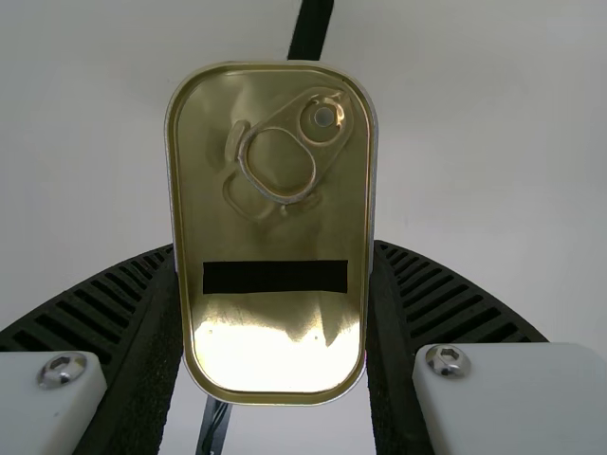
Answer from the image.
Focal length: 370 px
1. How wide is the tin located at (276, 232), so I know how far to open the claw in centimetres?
A gripper closing on the tin located at (276, 232) needs an opening of about 5.3 cm.
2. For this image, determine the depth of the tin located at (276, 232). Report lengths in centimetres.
The range from the camera to the tin located at (276, 232) is 9.8 cm.
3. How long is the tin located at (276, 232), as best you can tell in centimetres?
The overall length of the tin located at (276, 232) works out to 9.3 cm.
